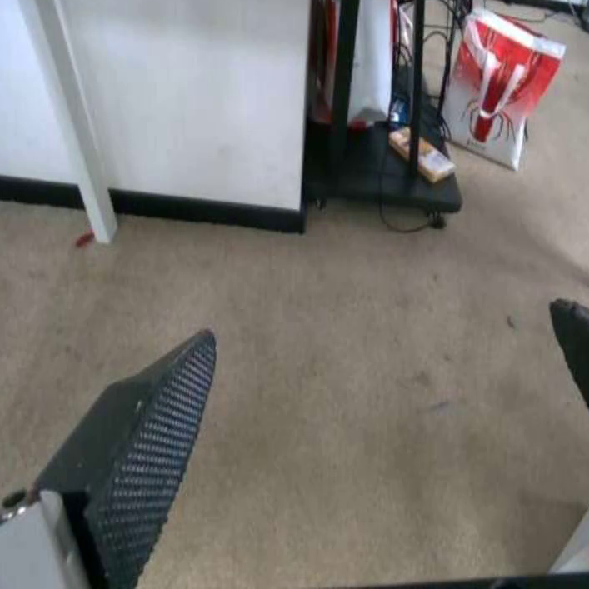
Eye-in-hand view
**What's the depth to the bag at pixel (506, 65)?
A) 46 inches B) 32 inches C) 22 inches**
A) 46 inches

**Not the length, the width: how wide is the bag at pixel (506, 65)?
A) 10 inches B) 5 inches C) 15 inches D) 7 inches**
A) 10 inches

